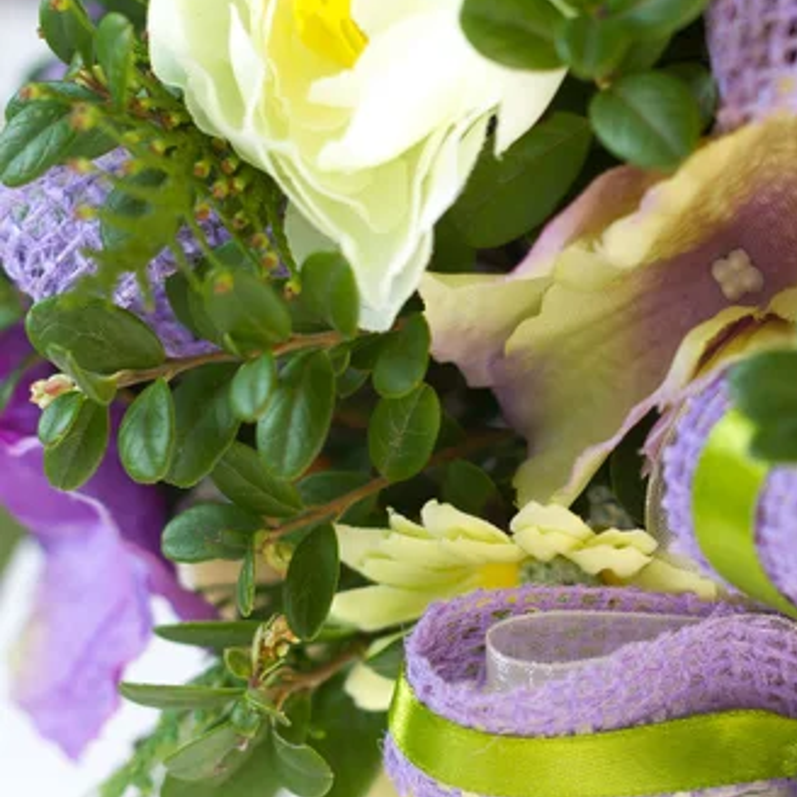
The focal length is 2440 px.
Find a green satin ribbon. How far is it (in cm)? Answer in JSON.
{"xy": [632, 756], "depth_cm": 35.6}
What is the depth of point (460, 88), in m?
0.33
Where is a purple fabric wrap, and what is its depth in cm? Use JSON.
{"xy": [620, 688], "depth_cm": 35.2}
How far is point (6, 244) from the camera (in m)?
0.37
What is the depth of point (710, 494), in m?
0.32
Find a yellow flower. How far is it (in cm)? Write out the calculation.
Location: (484, 560)
Endpoints: (348, 564), (703, 584)
Span in pixels = sqrt((703 - 348)**2 + (584 - 564)**2) = 356 px
Actual span ~ 5.4 cm
Distance = focal length * actual span / span in pixels = 2440 * 5.4 / 356 = 37.0 cm
